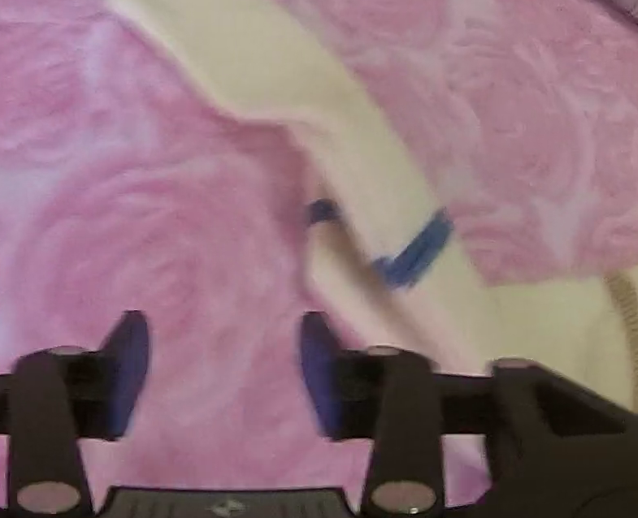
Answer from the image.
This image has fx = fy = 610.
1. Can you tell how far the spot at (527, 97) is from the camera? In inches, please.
14.8 in
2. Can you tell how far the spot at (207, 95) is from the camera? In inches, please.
11.5 in
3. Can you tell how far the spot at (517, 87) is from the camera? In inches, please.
14.8 in
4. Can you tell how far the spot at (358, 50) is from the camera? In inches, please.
13.6 in
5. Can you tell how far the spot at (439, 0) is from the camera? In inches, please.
15.3 in
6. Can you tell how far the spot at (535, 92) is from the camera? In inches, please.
15.0 in
